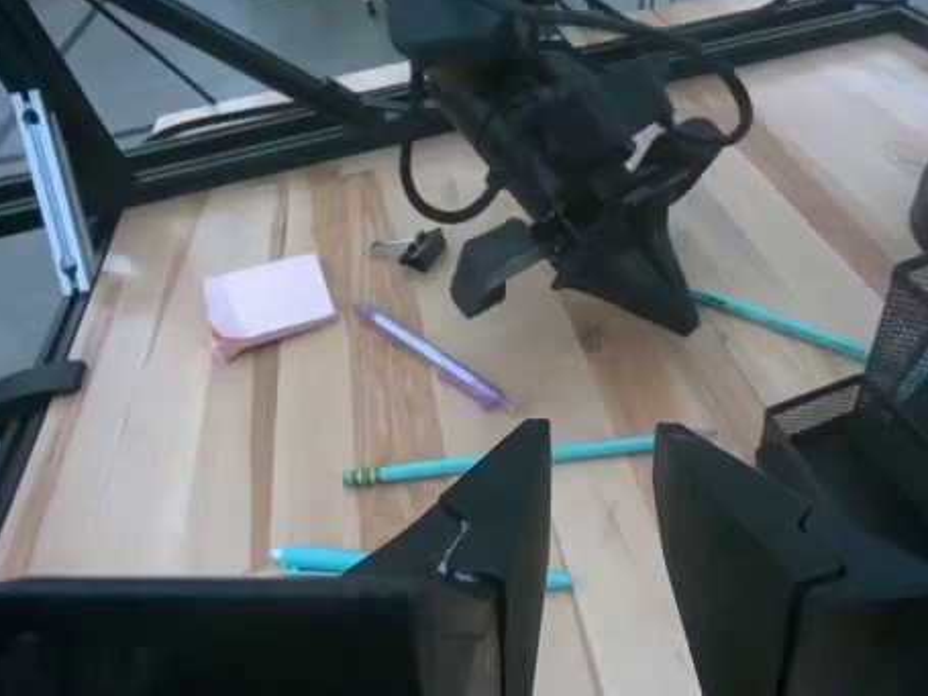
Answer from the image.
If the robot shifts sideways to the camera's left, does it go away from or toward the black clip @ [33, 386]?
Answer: Toward.
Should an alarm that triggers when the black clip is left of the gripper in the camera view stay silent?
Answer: No.
